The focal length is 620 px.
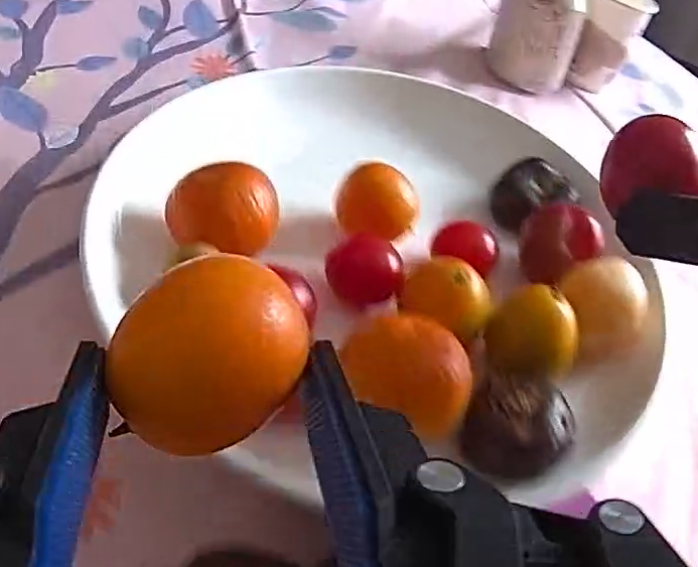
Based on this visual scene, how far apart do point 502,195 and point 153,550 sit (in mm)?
227

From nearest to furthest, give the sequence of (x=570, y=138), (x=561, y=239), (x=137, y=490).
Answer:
(x=137, y=490) → (x=561, y=239) → (x=570, y=138)

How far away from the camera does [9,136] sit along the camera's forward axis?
28.8cm

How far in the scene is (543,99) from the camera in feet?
1.433

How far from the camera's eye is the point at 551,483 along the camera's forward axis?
189mm

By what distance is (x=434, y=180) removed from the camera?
0.327 m

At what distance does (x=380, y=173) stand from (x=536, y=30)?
0.741 feet

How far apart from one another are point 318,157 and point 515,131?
0.372 ft

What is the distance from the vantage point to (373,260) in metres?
0.241

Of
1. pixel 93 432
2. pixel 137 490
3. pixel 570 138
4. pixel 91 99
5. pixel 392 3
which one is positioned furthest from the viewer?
pixel 392 3

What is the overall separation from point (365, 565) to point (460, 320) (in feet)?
0.514

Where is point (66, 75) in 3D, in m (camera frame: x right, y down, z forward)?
(-0.172, -0.129, 0.340)

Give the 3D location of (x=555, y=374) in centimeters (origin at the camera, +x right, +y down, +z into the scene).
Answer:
(8.0, 3.6, 22.8)

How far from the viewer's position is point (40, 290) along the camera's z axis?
23.0 centimetres

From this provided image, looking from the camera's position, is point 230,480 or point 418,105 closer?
point 230,480

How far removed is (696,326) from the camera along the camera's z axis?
0.304 m

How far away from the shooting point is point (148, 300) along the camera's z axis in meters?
0.110

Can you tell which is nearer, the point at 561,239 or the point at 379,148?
the point at 561,239

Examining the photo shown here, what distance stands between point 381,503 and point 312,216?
0.221 metres

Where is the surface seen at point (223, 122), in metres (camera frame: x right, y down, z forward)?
(-0.062, -0.080, 0.297)

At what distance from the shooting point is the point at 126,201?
0.243 metres

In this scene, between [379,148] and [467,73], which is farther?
[467,73]

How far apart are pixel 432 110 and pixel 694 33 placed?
148.6cm
